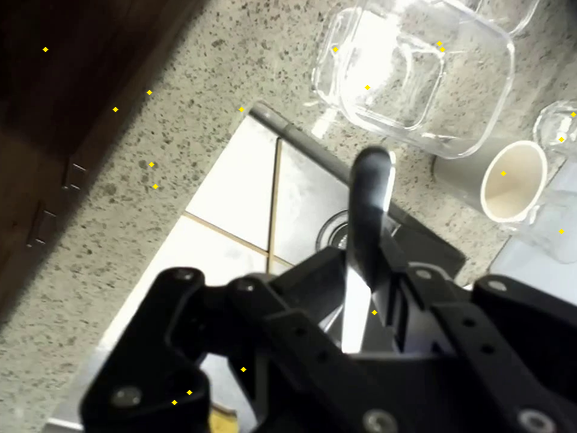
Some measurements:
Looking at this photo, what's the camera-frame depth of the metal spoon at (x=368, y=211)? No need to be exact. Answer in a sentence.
I'd estimate 6 in.
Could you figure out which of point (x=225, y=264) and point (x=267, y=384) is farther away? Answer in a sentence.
It would be point (x=225, y=264).
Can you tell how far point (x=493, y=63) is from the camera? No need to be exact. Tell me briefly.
About 21 in from the camera.
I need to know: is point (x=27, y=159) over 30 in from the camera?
yep
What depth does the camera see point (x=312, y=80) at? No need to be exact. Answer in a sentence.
It's 18 in away.
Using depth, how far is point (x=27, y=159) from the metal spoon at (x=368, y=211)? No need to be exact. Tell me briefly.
Close to 46 in.
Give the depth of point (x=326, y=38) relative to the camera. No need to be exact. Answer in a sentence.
Point (x=326, y=38) sits about 17 in away.
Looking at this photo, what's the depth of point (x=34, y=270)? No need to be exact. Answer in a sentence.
The depth is 16 in.
